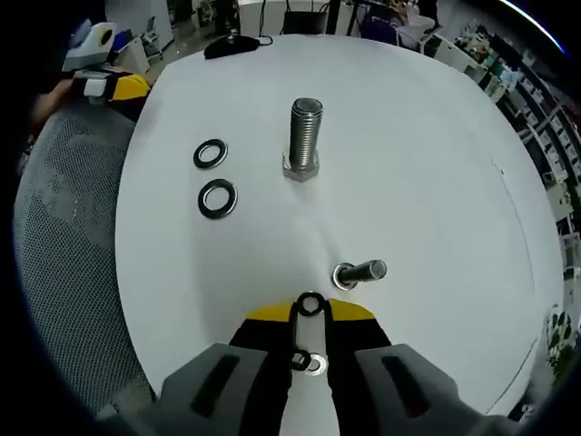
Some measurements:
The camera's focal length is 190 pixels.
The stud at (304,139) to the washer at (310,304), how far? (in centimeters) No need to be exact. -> 11 cm
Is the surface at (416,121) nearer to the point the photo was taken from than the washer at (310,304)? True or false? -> false
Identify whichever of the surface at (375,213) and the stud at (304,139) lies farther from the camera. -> the surface at (375,213)
